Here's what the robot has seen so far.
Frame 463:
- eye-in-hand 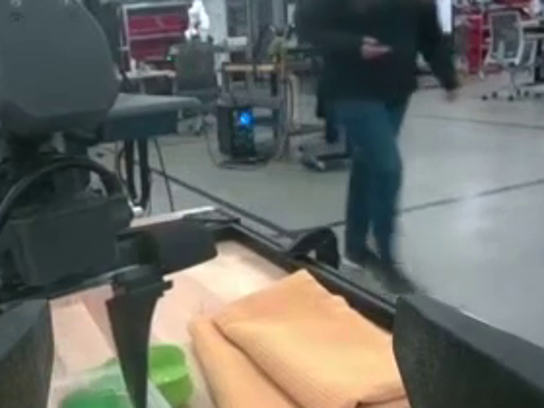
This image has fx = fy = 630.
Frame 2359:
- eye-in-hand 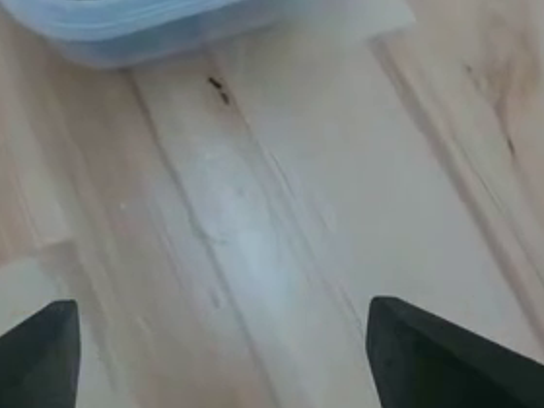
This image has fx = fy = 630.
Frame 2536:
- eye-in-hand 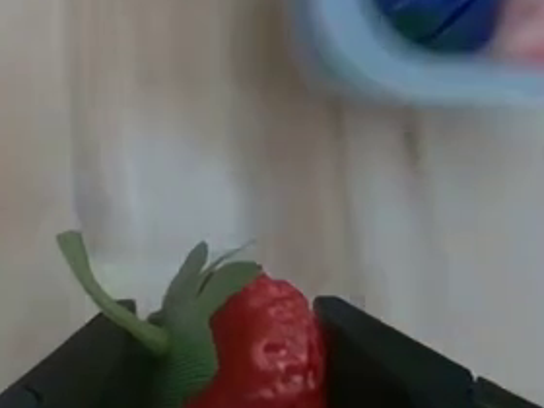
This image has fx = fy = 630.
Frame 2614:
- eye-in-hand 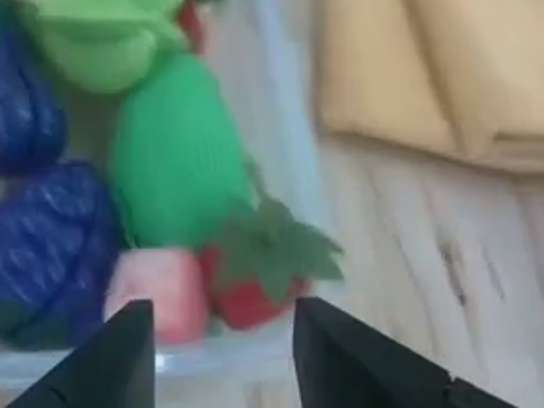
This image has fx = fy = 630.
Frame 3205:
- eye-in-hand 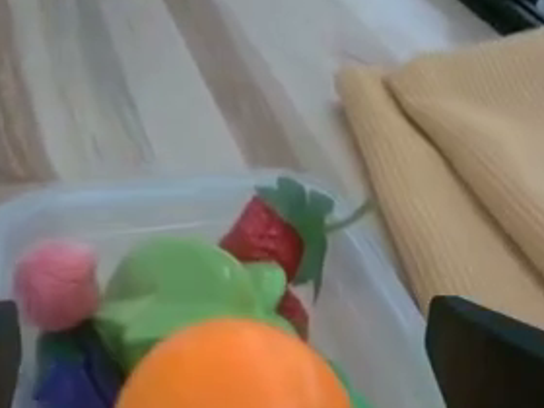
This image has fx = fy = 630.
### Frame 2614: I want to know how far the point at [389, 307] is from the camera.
0.26 metres

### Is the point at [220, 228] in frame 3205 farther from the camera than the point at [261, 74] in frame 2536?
yep

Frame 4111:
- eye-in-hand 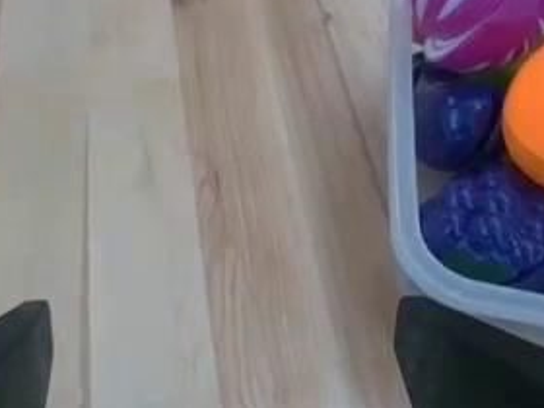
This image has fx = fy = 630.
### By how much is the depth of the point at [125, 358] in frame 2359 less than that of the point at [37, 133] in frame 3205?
0.13 metres

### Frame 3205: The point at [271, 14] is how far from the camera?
0.44 metres

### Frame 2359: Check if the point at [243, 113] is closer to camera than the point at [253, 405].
nope

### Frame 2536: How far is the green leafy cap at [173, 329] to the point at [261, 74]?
0.10 metres

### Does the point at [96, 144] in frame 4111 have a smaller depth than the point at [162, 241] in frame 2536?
nope

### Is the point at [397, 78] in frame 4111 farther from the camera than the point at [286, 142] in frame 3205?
nope

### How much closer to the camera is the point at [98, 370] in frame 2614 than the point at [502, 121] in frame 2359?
0.14 metres

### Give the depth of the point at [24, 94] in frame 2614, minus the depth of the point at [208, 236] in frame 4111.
-0.06 metres

